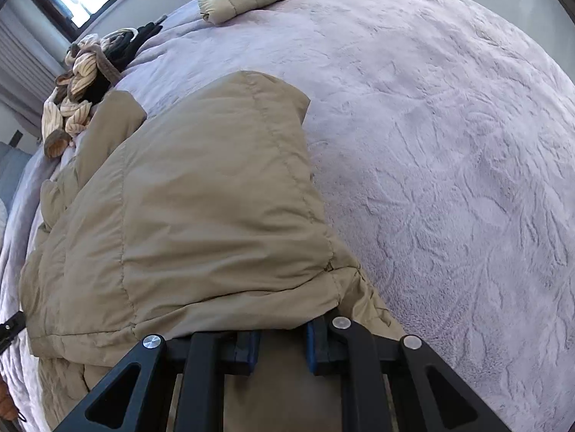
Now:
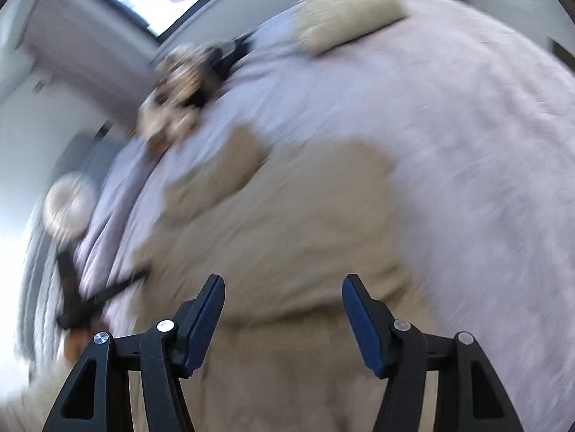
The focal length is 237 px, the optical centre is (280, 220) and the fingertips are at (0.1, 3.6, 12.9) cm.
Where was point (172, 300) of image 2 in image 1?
[45, 334]
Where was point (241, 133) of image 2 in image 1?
[110, 103]
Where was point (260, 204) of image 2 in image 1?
[105, 188]
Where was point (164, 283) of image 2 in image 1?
[38, 317]
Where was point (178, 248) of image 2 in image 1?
[42, 267]
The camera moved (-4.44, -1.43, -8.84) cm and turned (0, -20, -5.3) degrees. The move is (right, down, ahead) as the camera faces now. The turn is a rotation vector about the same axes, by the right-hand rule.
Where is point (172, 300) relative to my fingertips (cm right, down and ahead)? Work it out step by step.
Match in image 1: (45, 334)
Lens distortion: too large to triangulate
Depth ≈ 29.3 cm
Right of the camera ≈ -15.1 cm
Down from the camera ≈ 11.1 cm
Offset = (right, down, depth) - fingertips = (-15.1, 11.1, 29.3) - (0.1, 3.6, 12.9) = (-15.2, 7.5, 16.4) cm
Between the fingers? no
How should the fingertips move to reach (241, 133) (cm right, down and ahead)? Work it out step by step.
Match in image 1: (110, 103)
Lens distortion: too large to triangulate
Depth ≈ 32.9 cm
Right of the camera ≈ -5.8 cm
Down from the camera ≈ -12.9 cm
Offset = (right, down, depth) - fingertips = (-5.8, -12.9, 32.9) - (0.1, 3.6, 12.9) = (-5.9, -16.5, 20.0) cm
Between the fingers? no
